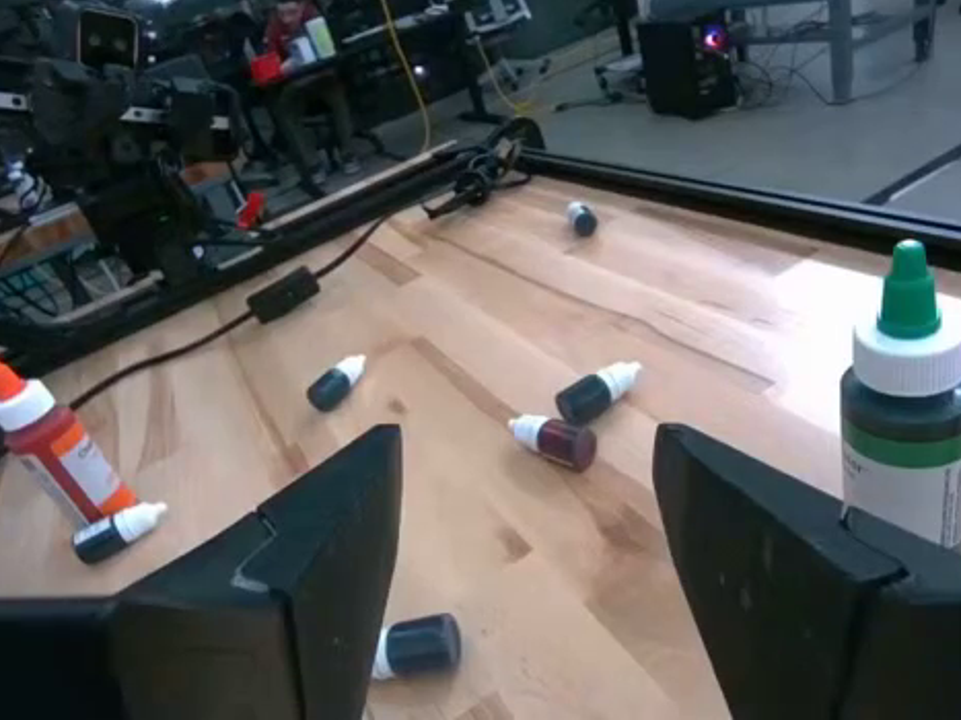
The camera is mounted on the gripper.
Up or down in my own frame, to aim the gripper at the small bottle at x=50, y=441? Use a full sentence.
To aim directly at the small bottle at x=50, y=441, the end effector must shift, in its own frame, down.

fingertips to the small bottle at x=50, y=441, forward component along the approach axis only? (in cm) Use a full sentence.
Along the tool axis, the small bottle at x=50, y=441 sits beyond the tool tip by 21.7 centimeters.

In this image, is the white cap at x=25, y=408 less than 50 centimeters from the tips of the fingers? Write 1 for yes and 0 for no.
1

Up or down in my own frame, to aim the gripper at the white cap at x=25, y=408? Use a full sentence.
To aim directly at the white cap at x=25, y=408, the end effector must shift, in its own frame, down.

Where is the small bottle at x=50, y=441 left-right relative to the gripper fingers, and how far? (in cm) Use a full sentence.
Compared with the fingertips, the small bottle at x=50, y=441 sits off to the side by 23.8 centimeters to the left.

